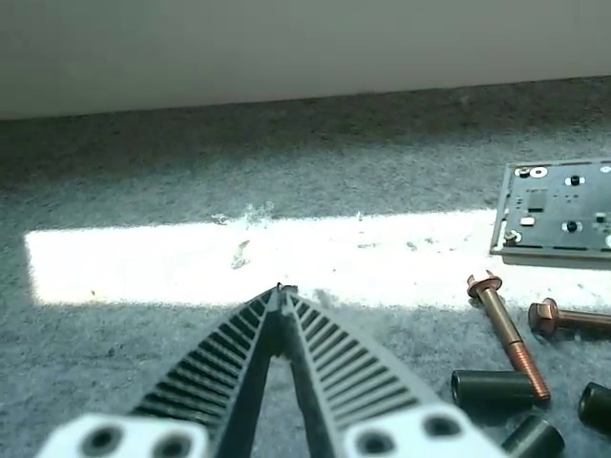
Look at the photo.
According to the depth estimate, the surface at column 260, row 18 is 39.9 cm from the camera.
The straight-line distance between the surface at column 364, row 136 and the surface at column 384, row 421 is 34.0 cm.
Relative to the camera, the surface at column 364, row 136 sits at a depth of 39.0 cm.
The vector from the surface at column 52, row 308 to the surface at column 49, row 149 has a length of 21.2 cm.
